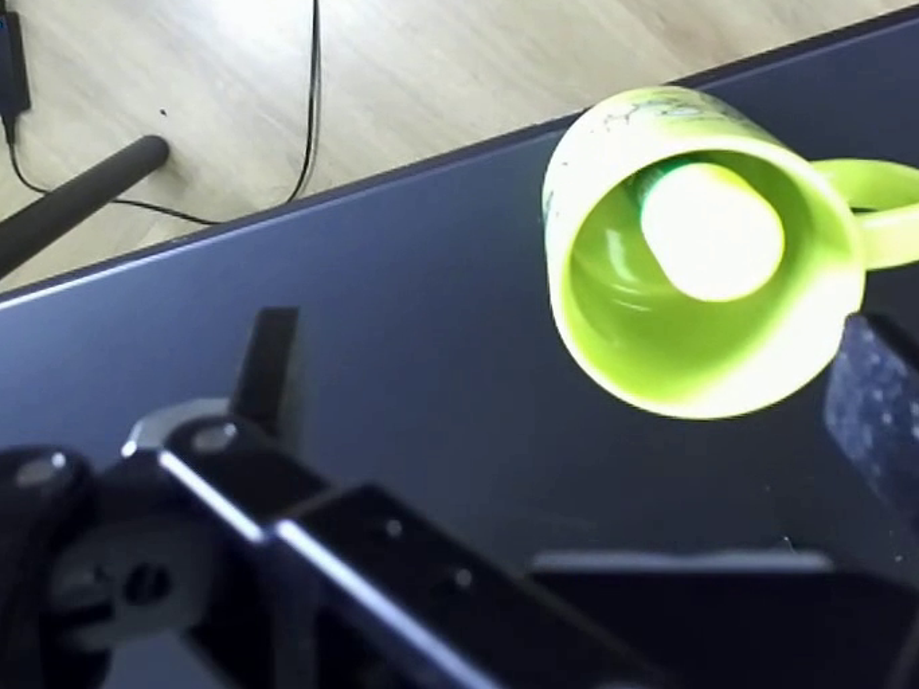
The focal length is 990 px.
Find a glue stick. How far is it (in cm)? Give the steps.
Location: (714, 235)
Opposite edges: (676, 164), (748, 295)
Size in the image = √((748 − 676)² + (295 − 164)²) = 149 px
Physical size ≈ 4.1 cm
Depth = focal length × physical size / size in the image = 990 × 4.1 / 149 = 27.2 cm
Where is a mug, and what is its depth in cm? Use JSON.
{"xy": [667, 352], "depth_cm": 31.2}
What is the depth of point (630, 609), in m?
0.09
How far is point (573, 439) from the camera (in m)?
0.41
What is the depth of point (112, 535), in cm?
10.9
